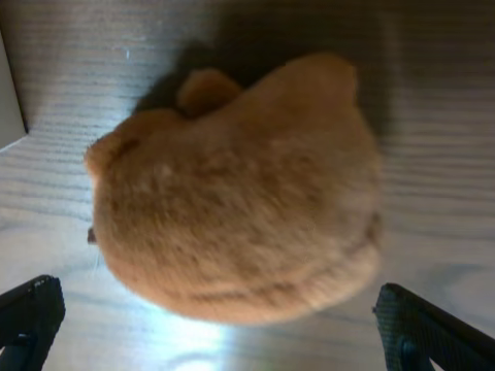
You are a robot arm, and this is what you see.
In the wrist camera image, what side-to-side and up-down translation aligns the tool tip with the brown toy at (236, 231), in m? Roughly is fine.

0.01 meters right, then 0.02 meters up

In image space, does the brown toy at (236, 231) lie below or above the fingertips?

above

